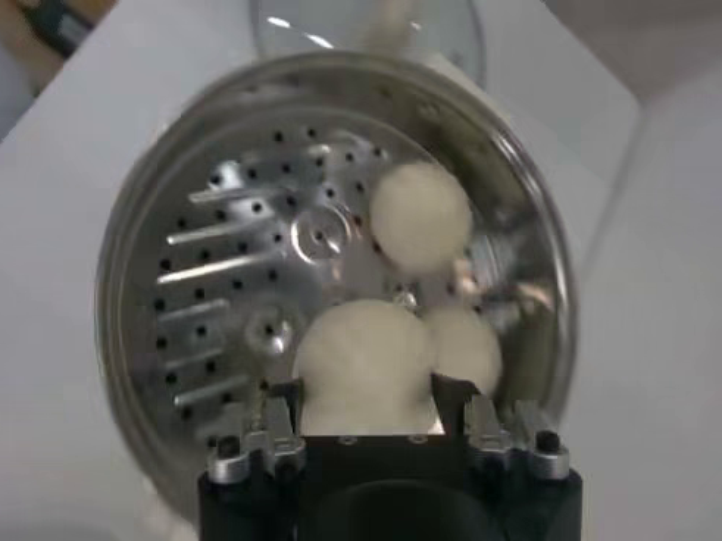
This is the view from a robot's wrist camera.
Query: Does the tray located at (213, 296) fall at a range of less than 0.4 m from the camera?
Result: yes
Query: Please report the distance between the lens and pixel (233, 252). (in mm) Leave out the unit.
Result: 318
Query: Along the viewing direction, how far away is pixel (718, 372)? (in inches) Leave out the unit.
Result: 17.4
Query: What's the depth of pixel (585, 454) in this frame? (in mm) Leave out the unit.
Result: 495
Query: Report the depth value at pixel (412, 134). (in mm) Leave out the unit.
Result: 369
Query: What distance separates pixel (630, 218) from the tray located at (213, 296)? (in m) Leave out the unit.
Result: 0.558
